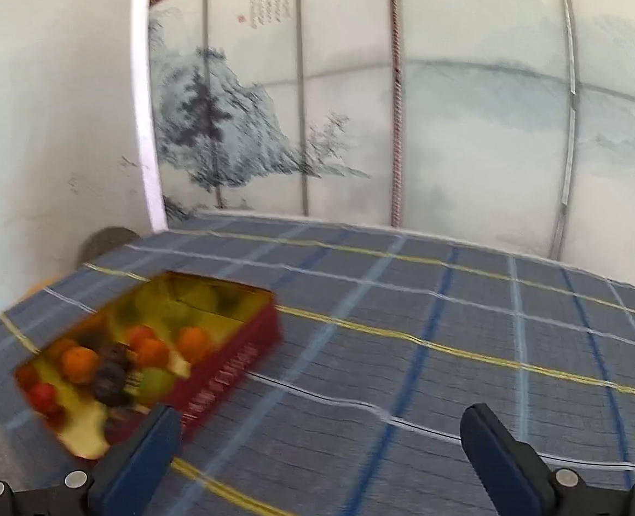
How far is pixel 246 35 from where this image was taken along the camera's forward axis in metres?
1.215

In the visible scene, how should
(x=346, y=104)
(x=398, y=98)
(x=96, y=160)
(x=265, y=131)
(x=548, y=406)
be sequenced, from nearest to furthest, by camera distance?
1. (x=548, y=406)
2. (x=398, y=98)
3. (x=346, y=104)
4. (x=265, y=131)
5. (x=96, y=160)

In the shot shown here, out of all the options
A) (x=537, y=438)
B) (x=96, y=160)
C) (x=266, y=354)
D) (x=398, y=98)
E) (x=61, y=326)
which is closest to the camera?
(x=537, y=438)

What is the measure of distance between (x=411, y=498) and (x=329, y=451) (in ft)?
0.221

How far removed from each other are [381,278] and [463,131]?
60.6 cm

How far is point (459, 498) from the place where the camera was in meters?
0.159

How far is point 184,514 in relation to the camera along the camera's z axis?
15.4 cm

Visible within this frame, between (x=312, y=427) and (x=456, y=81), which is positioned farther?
(x=456, y=81)

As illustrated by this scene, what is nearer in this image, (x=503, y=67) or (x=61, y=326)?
(x=61, y=326)

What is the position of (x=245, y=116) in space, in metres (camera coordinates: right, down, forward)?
(-0.313, -0.634, 1.376)

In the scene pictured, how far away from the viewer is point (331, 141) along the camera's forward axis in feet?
3.815

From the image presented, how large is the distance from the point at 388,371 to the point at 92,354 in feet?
0.950

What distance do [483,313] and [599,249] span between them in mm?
652

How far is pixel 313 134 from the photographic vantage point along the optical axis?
122.8 centimetres

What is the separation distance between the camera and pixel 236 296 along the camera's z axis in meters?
0.351

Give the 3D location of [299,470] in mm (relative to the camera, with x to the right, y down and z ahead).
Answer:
(-13, 139, 189)

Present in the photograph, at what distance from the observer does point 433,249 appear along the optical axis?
56.2 cm

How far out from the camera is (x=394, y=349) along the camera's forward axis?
0.311 m

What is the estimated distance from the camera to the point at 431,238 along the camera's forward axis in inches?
24.43

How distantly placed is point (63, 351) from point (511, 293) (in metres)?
0.552

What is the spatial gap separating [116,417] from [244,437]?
101mm

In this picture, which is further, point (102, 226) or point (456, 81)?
point (102, 226)

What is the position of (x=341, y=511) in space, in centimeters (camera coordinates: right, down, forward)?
(1.5, 15.0, 15.9)
